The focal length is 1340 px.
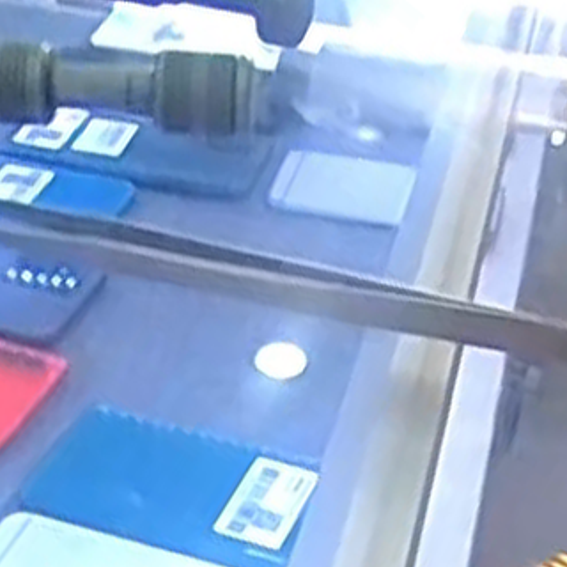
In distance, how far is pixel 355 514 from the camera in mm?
216

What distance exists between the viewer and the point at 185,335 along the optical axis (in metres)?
0.711

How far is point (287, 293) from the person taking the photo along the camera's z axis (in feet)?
0.800

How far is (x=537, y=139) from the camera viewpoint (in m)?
0.887

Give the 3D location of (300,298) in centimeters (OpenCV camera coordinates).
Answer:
(0.3, 0.3, 24.4)

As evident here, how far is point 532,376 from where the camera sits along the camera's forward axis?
1.020 metres

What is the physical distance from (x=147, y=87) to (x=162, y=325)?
1.427 ft

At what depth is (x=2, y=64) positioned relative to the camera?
0.935 feet

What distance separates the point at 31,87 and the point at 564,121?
2.144 feet

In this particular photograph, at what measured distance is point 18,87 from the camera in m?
0.288

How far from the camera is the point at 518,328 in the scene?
0.233 meters

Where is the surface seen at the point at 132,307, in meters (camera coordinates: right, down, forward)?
(-0.081, 0.013, 0.732)

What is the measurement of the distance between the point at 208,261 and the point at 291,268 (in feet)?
0.050

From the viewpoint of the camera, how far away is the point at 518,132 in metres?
0.877

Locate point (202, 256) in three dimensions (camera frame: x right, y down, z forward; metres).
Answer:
(-0.015, -0.005, 0.248)
